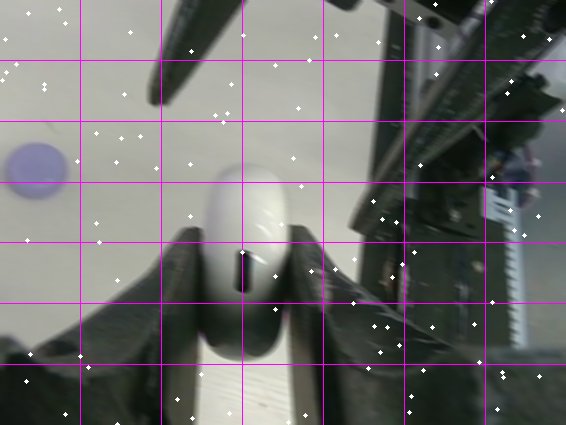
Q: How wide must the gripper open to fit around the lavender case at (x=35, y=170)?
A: 50mm
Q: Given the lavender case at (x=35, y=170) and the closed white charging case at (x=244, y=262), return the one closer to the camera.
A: the closed white charging case
